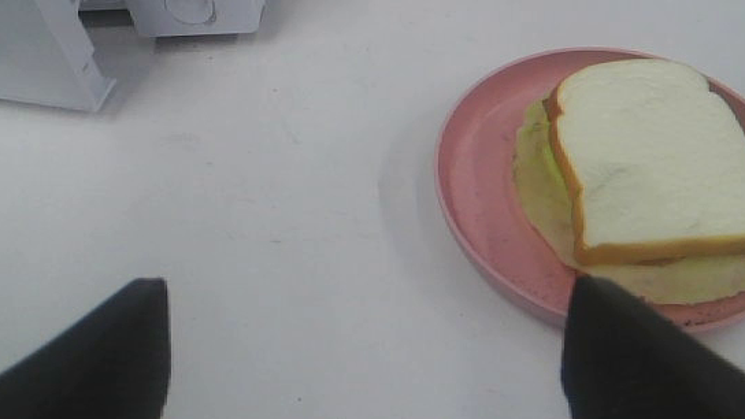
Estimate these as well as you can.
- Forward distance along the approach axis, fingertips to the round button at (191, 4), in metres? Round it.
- Roughly 0.40 m ahead of the tips.
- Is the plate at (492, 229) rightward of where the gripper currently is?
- yes
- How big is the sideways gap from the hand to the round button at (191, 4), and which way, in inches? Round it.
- It's 5 in left.
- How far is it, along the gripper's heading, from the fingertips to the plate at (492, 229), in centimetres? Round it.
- The plate at (492, 229) is 26 cm ahead.
